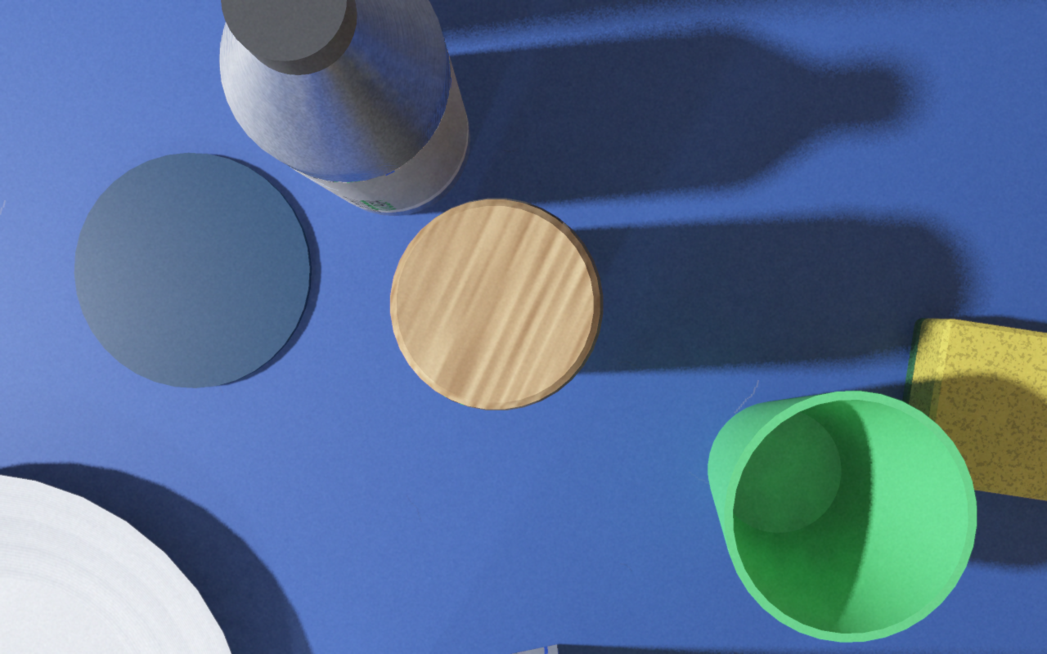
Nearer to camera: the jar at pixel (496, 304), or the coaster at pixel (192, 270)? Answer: jar
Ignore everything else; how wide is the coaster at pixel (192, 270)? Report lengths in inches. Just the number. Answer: 4.1
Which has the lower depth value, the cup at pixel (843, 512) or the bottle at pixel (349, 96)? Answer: bottle
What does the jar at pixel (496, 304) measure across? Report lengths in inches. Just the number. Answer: 2.3
